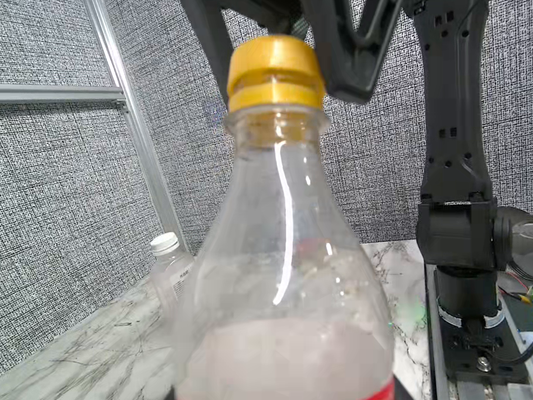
Question: If the gripper were directly over the orange-yellow cap at x=273, y=65 but should be over the bottle at x=172, y=267, which way should it shift to correct the error, left or right?
Answer: left

Question: Which of the bottle at x=172, y=267 or the orange-yellow cap at x=273, y=65 could a straight wire from the camera reach using the shorter length?
Answer: the orange-yellow cap

Question: If the orange-yellow cap at x=273, y=65 and the bottle at x=172, y=267 were accidentally swapped, on which side of the orange-yellow cap at x=273, y=65 would the bottle at x=172, y=267 then be, right or left?
Answer: right

